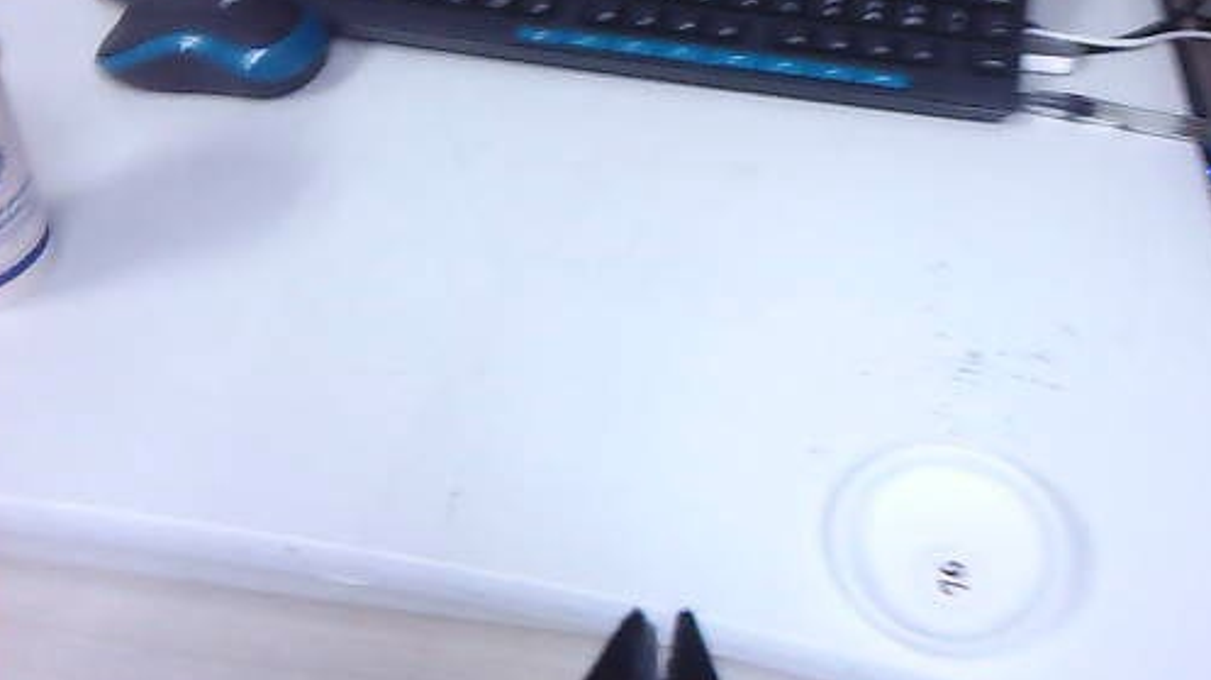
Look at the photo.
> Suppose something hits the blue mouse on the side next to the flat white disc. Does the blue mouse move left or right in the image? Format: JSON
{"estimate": "left"}
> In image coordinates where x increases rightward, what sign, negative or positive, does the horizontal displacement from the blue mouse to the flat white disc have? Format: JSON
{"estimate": "positive"}
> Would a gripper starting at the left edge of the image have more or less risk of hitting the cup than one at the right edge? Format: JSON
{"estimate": "more"}
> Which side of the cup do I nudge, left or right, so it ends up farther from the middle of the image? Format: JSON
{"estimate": "right"}
